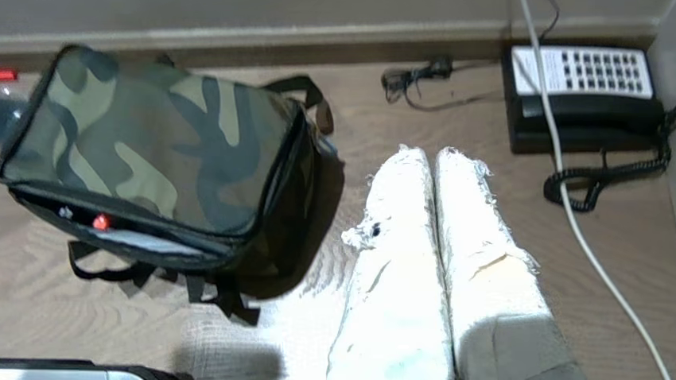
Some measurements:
(1) Of the point at column 624, row 374 and the point at column 421, row 106, which lies nearer to the camera?
Solution: the point at column 624, row 374
(2) depth of the point at column 351, row 138
Solution: 772 mm.
(3) Which of the two, the point at column 14, row 334 or the point at column 21, row 64, is further from the camera?
Solution: The point at column 21, row 64 is deeper.
(4) Distance of the point at column 79, row 33 from camera < 370 mm? True or false?
Solution: false
(5) How far is the point at column 14, row 334 from the point at column 79, row 33?
Solution: I get 435 mm.
(6) How far off is the point at column 82, row 330 from whoever took this picture?
Solution: The depth is 719 mm.
